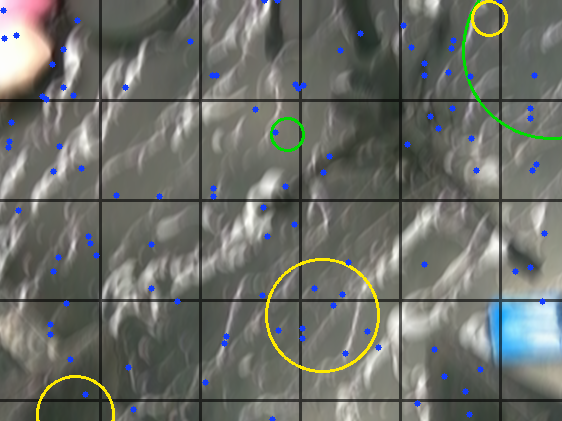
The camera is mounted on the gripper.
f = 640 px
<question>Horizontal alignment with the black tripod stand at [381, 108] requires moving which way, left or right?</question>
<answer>right</answer>
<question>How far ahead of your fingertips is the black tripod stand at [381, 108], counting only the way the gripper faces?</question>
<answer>168 millimetres</answer>
